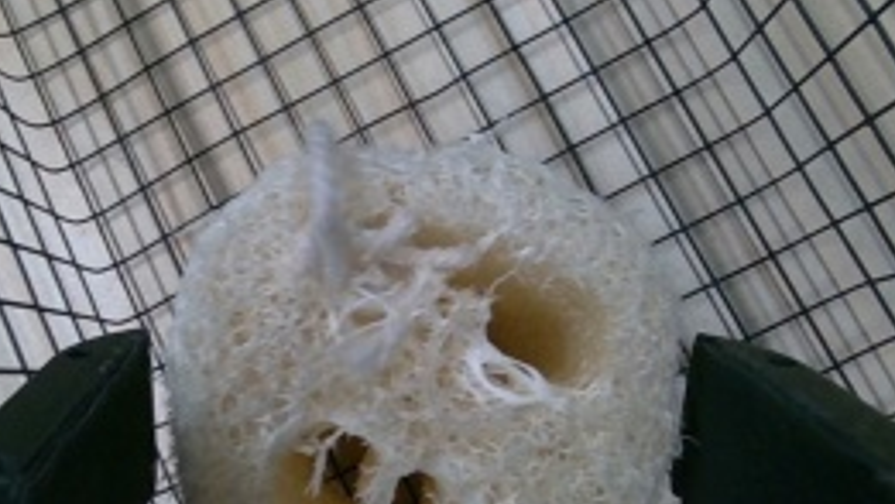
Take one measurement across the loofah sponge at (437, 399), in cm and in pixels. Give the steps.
Real size ~ 5.6 cm
Edge pixels: (173, 399), (673, 399)
Size in the image = 673 - 173 = 500 px
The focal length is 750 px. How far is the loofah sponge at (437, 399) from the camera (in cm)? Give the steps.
Depth = focal length * real size / size in the image = 750 * 5.6 / 500 = 8.4 cm
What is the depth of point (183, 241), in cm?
17.4
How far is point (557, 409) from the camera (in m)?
0.084
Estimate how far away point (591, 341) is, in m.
0.084
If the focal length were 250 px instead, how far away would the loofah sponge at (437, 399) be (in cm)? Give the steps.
Depth = focal length * real size / size in the image = 250 * 5.6 / 500 = 2.8 cm
